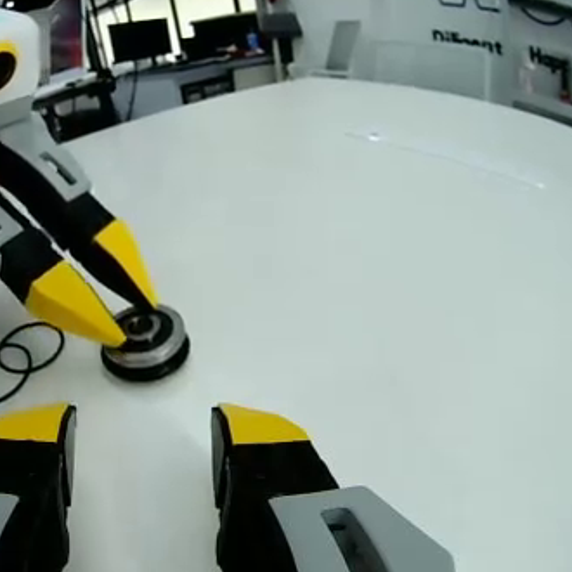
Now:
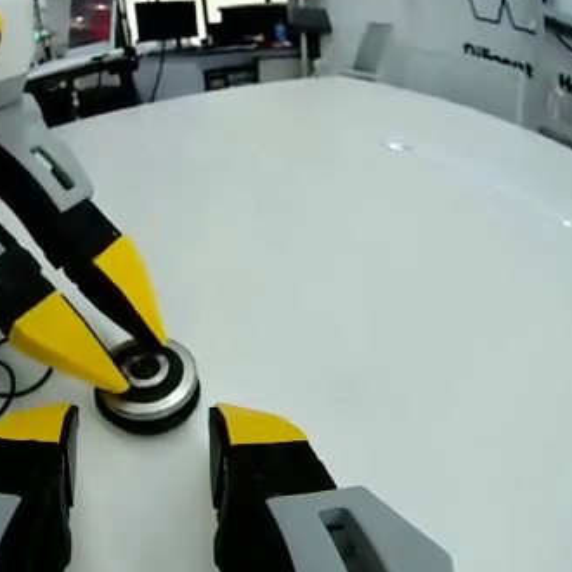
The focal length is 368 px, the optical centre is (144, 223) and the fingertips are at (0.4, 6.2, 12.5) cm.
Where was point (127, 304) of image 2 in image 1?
[124, 273]
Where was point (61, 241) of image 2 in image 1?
[67, 226]
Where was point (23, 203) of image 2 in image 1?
[34, 197]
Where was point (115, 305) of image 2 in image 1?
[114, 276]
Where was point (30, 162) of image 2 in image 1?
[39, 164]
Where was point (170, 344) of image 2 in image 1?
[161, 307]
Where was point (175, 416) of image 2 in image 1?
[167, 364]
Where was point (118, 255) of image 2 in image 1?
[115, 235]
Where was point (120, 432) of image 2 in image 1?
[124, 386]
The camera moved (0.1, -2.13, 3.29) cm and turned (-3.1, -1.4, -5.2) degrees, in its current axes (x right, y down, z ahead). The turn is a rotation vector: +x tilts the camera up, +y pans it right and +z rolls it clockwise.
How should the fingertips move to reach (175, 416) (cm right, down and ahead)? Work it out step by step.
Same point in image 1: (167, 364)
Lens distortion: too large to triangulate
Estimated depth: about 12.7 cm
Right of the camera: about 1.2 cm
Down from the camera: about 7.4 cm
Offset = (right, down, depth) - fingertips = (1.2, 7.4, 12.7) - (0.4, 6.2, 12.5) = (0.8, 1.2, 0.2) cm
Between the fingers? maybe
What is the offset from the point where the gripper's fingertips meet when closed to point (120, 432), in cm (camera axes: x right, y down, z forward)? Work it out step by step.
Same point in image 1: (124, 386)
Lens distortion: too large to triangulate
Estimated depth: about 13.5 cm
Right of the camera: about -1.0 cm
Down from the camera: about 8.7 cm
Offset = (right, down, depth) - fingertips = (-1.0, 8.7, 13.5) - (0.4, 6.2, 12.5) = (-1.4, 2.5, 1.0) cm
Between the fingers? no
